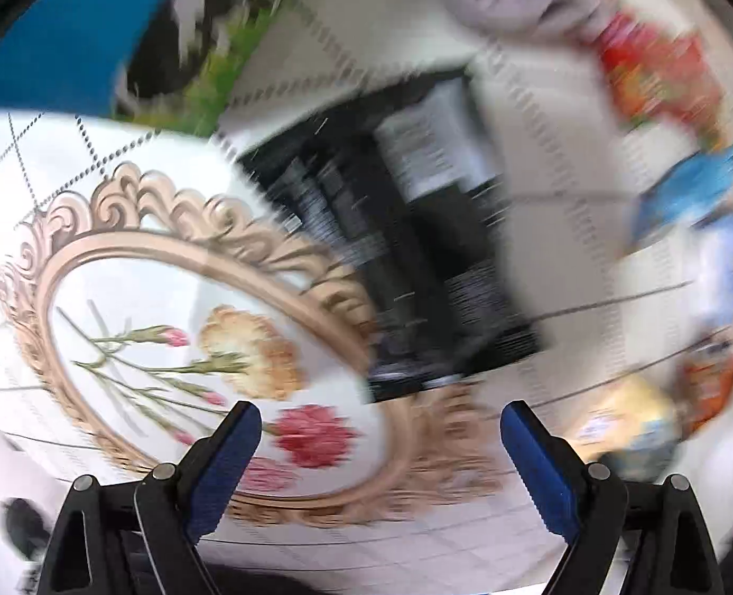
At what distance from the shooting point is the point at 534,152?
64 millimetres

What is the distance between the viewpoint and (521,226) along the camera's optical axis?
7.0cm

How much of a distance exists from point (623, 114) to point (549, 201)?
4.2 cm

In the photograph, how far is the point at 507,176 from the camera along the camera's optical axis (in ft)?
0.22

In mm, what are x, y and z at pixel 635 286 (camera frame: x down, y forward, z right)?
(-5, 76, 84)

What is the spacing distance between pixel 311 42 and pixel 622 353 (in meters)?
0.13

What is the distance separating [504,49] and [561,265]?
58 millimetres

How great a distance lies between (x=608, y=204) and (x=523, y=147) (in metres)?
0.03

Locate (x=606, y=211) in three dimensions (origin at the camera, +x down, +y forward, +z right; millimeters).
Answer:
(-24, 68, 65)

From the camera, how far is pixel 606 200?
0.07 meters

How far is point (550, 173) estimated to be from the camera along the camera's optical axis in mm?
65

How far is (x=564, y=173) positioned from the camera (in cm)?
6.5

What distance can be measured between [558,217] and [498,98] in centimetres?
3.3

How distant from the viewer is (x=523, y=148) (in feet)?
0.21

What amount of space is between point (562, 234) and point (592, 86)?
44 mm

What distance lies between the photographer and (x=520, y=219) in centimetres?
7.0

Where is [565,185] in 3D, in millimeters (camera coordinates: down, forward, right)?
(-29, 66, 49)

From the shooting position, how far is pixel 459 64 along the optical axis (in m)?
0.06
